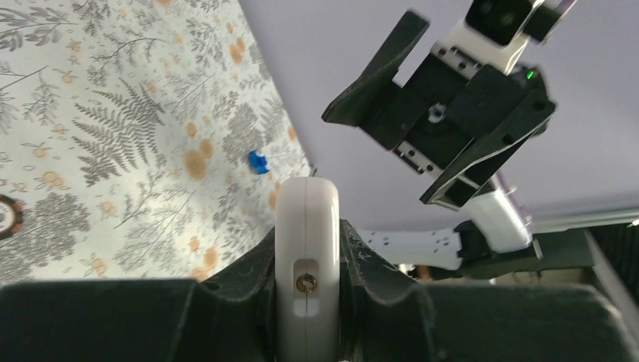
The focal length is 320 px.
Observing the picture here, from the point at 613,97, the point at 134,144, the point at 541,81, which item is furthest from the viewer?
the point at 613,97

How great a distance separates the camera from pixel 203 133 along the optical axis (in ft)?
1.693

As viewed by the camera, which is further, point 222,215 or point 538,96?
point 222,215

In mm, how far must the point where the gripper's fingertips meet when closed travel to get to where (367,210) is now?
839

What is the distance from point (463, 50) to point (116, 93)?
1.257 feet

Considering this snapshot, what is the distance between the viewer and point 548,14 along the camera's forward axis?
225 mm

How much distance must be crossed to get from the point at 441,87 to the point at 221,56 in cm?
46.6

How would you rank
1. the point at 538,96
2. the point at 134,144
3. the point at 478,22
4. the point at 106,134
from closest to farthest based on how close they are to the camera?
the point at 538,96 → the point at 478,22 → the point at 106,134 → the point at 134,144

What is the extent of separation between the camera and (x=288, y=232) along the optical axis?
0.078 metres

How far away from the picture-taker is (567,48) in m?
0.629

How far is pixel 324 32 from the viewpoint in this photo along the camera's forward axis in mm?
719

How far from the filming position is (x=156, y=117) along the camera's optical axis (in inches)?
17.15

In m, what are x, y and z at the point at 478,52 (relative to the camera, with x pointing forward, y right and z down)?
(0.261, 0.128, -0.107)

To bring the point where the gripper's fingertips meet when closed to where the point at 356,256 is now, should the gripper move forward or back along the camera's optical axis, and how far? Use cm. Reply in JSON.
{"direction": "back", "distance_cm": 4.7}

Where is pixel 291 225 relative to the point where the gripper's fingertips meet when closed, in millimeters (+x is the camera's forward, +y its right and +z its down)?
(-71, -5, -9)

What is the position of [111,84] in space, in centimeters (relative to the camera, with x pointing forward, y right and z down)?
(38.2, -25.0, -11.9)

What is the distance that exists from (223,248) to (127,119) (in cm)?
23.1

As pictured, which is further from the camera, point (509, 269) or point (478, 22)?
point (509, 269)

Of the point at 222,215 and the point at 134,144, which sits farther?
the point at 222,215

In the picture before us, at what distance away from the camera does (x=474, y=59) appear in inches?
10.28

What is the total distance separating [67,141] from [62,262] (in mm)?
120

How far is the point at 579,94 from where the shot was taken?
669 millimetres

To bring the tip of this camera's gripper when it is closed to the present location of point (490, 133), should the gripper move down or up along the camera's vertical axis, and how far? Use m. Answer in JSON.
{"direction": "up", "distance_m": 0.058}

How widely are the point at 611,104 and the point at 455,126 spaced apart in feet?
2.114

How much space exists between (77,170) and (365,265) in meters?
0.355

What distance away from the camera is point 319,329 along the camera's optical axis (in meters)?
0.077

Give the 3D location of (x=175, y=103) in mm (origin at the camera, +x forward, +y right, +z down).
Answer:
(473, -214, -118)
